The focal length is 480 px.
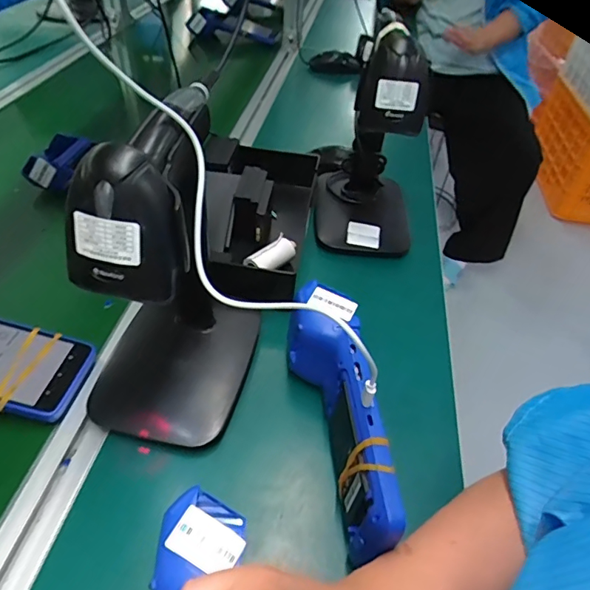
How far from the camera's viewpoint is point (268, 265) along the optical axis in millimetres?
534

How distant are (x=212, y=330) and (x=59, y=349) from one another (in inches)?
5.44

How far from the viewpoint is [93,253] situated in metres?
0.270

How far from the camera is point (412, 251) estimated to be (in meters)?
0.602

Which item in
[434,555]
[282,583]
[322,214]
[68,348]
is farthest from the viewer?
[322,214]

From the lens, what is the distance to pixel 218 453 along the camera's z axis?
399 millimetres

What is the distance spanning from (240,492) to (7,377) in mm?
218

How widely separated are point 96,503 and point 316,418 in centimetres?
18.7

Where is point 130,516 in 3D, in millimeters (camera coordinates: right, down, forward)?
(-126, 170, 367)

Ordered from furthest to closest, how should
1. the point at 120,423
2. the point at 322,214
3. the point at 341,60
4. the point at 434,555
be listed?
the point at 341,60 → the point at 322,214 → the point at 120,423 → the point at 434,555

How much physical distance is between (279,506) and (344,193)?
0.418 meters

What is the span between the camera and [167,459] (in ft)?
1.277

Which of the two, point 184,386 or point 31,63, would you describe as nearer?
point 184,386

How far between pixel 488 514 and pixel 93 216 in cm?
31.8

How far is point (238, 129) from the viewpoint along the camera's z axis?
100.0 cm

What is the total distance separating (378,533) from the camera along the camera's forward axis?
0.294 metres

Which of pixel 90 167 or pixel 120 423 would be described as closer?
pixel 90 167

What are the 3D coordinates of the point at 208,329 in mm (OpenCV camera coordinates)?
(-83, 33, 458)

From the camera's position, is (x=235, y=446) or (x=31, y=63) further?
(x=31, y=63)

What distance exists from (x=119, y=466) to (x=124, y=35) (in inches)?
46.60

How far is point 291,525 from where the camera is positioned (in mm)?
357

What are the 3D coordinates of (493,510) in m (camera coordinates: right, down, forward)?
(0.140, 0.151, 0.337)

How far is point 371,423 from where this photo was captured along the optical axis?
33.3 centimetres
